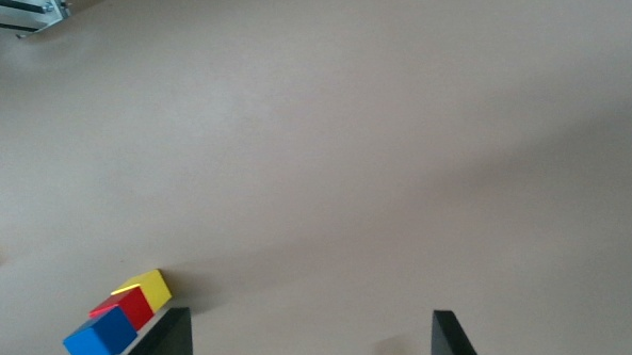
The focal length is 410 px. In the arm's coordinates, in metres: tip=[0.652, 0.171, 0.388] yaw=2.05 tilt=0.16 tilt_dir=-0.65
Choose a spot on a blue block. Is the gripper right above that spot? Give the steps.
Blue block: pixel (108, 334)
Spot straight below the gripper: (375, 161)
Offset right in the picture ≈ -0.312 m
Offset up in the picture ≈ -0.190 m
Picture right, in the arm's axes = (cos(yaw), sin(yaw)) = (cos(2.05), sin(2.05)) = (-0.461, 0.887)
Picture up, in the arm's axes = (-sin(yaw), cos(yaw)) = (-0.887, -0.461)
Move = offset right × picture right + offset up × picture up = -0.312 × (-0.461, 0.887) + (-0.190) × (-0.887, -0.461) = (0.312, -0.189) m
Target = tip + move = (0.652, 0.171) + (0.312, -0.189) = (0.964, -0.018) m
Distance to move = √(0.312² + (-0.189)²) = 0.365 m
Lined up (within 0.02 m)? 0.365 ≥ 0.02, so no
